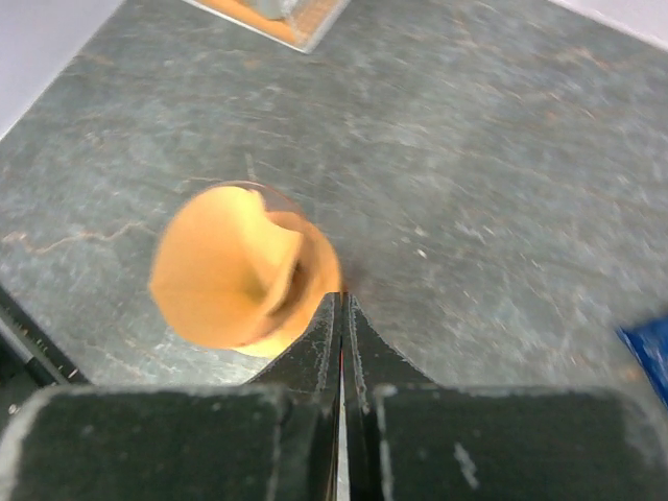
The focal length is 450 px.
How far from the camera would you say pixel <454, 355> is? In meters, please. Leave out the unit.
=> 0.457
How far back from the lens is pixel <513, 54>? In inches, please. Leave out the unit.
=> 20.9
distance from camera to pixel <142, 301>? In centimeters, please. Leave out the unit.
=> 55.1
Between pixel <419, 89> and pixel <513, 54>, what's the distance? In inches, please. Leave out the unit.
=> 4.7
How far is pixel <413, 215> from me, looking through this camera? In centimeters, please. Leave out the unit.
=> 50.6
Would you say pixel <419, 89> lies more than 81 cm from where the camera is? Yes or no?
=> no
